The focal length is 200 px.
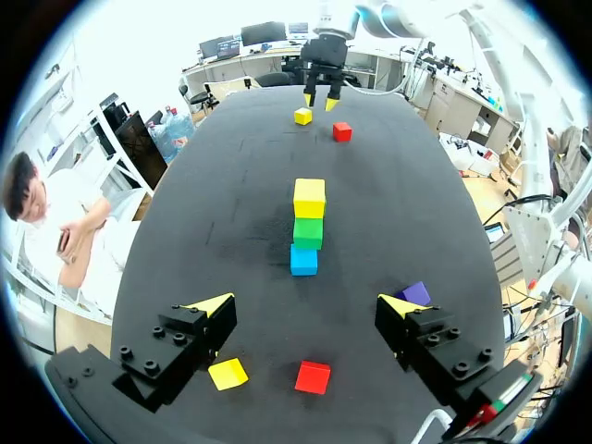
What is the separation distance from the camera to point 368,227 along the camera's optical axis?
27.4cm

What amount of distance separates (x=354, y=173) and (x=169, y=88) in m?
2.448

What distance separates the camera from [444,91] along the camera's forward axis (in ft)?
3.774

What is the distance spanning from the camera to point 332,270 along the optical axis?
0.796 feet

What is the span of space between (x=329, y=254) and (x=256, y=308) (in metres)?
0.117

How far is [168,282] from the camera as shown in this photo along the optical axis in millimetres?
231

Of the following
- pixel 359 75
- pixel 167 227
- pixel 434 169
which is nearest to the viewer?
pixel 167 227

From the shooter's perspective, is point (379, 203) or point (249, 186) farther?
point (249, 186)

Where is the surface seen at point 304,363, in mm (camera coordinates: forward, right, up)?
(173, 0, -148)

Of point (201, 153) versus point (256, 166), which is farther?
point (201, 153)

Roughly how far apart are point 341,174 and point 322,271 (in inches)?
7.00

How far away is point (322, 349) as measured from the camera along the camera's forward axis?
191 mm

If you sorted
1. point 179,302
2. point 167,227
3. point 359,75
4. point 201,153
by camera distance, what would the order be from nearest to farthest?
point 179,302 < point 167,227 < point 201,153 < point 359,75

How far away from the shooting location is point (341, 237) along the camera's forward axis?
267 millimetres

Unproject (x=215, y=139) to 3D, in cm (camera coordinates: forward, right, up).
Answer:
(41.3, -22.1, 21.6)

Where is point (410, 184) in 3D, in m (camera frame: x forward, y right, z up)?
(0.319, 0.195, 0.078)

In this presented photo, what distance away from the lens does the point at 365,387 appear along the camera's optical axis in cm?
16.1

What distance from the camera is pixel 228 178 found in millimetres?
334

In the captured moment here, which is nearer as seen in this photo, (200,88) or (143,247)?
(143,247)

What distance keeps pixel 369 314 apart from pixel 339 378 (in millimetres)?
87

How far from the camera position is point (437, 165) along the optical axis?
351mm

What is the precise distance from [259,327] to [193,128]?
214.4 cm

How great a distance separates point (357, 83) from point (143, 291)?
2.881m
